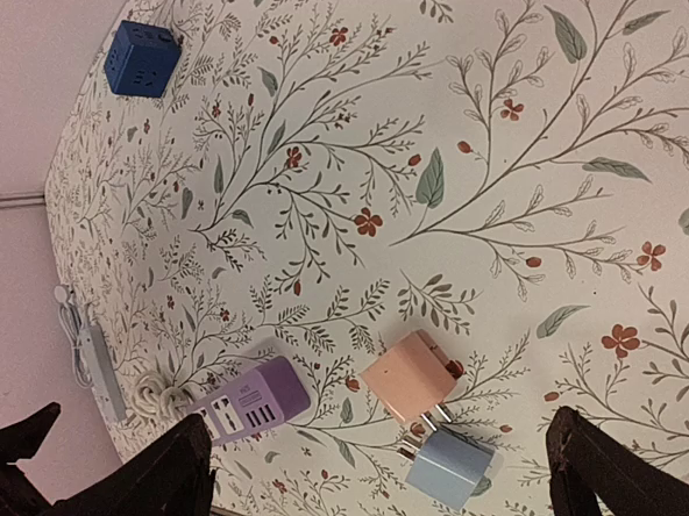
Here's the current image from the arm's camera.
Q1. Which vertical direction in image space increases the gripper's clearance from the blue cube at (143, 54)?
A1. down

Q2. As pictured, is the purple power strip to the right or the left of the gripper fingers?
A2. left

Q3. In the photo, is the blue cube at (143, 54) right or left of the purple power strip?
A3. left

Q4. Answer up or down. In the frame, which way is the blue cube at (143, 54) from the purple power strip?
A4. up

